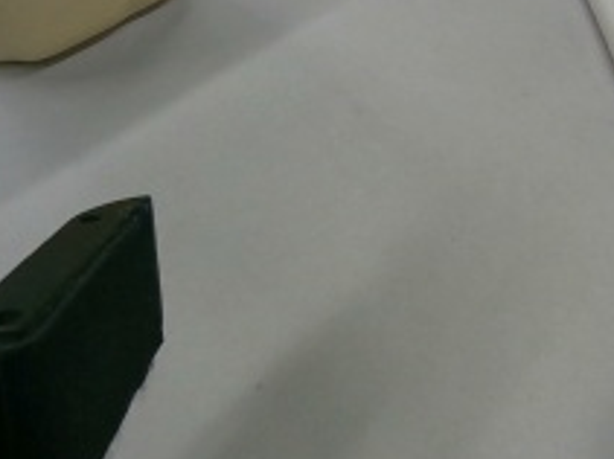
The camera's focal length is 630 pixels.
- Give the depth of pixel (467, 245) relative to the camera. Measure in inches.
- around 6.9 inches
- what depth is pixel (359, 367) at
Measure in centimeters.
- around 15.3 centimeters
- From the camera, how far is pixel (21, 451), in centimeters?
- around 6.6 centimeters
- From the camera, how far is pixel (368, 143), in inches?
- around 7.5 inches
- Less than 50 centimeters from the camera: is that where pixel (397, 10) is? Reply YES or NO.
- YES
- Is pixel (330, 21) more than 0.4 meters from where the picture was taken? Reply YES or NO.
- NO
